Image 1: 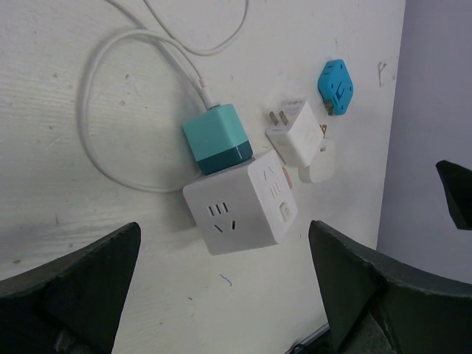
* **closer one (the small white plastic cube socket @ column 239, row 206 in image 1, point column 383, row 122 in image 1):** The small white plastic cube socket @ column 239, row 206 in image 1
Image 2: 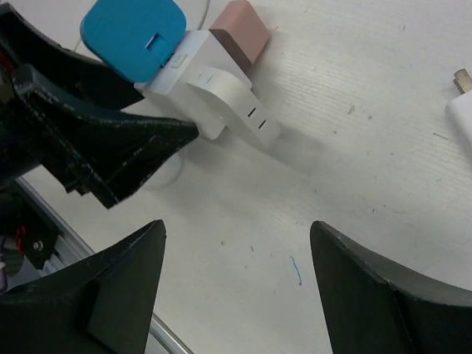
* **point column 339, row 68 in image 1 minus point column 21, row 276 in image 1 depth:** 292 mm
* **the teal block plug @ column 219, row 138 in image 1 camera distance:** 212 mm
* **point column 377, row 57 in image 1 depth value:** 503 mm
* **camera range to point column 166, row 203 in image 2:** 344 mm
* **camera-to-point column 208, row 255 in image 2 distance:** 312 mm
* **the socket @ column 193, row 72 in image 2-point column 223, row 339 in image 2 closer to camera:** The socket @ column 193, row 72 in image 2
